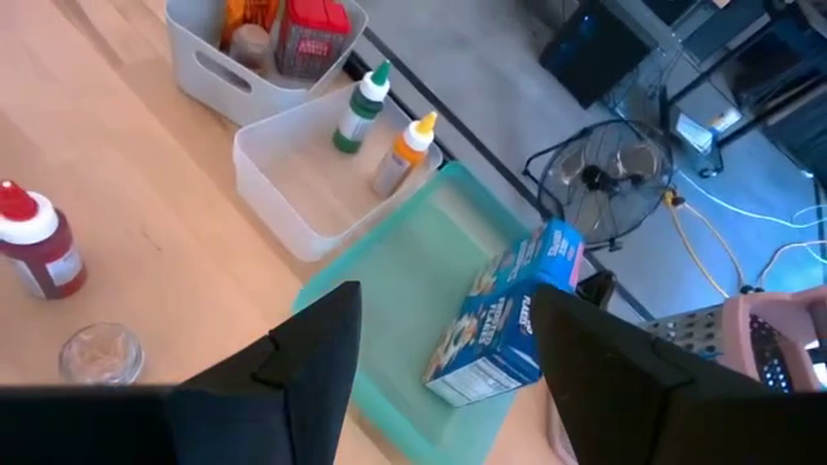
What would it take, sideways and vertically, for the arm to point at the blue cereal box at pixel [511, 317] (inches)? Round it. I'd say 3in to the right and 5in down.
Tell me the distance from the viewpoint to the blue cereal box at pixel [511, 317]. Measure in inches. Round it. Depth: 12in.
